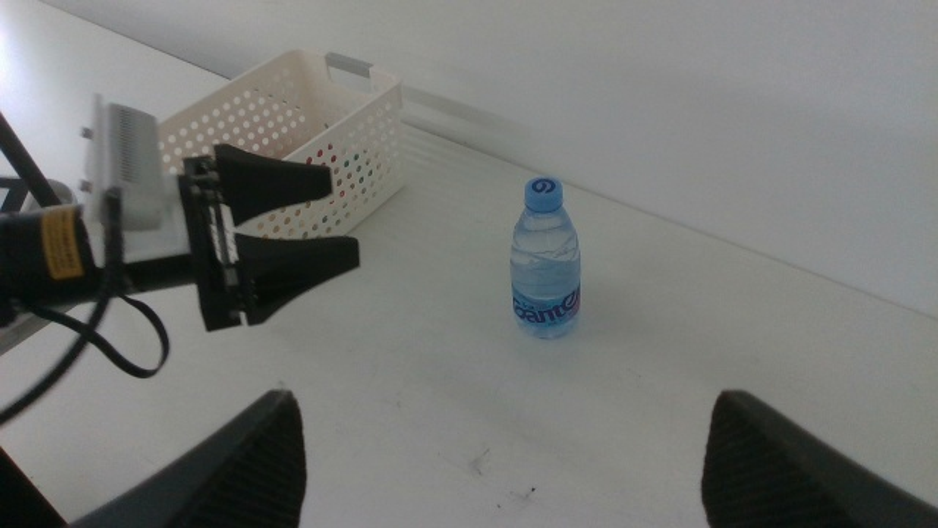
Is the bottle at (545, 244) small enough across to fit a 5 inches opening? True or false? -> true
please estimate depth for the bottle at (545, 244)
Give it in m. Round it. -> about 0.55 metres
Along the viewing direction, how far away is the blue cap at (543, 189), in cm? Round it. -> about 53 centimetres
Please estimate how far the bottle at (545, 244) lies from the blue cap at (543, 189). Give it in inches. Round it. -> about 2 inches
